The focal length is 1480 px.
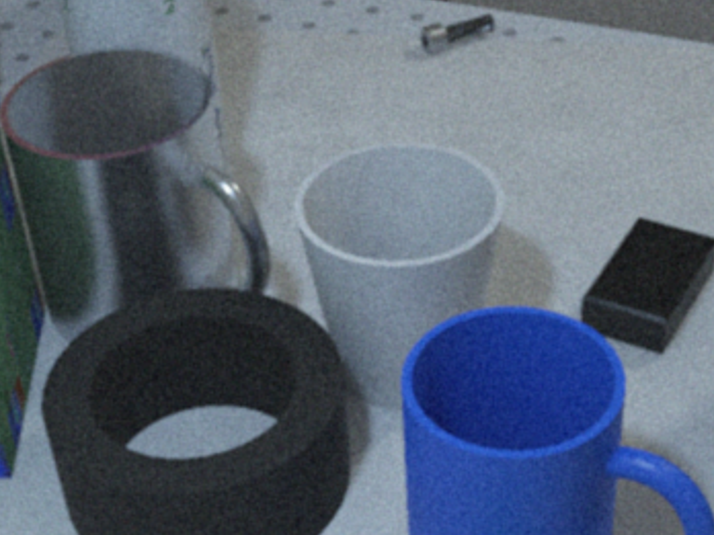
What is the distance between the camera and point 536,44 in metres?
0.808

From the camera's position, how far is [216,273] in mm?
621

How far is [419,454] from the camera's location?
0.444 metres

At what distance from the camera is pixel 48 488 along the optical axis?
56.6 cm

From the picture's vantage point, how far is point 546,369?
0.483 meters

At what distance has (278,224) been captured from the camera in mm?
692

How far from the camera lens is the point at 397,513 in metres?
0.546

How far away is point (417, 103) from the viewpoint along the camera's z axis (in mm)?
767
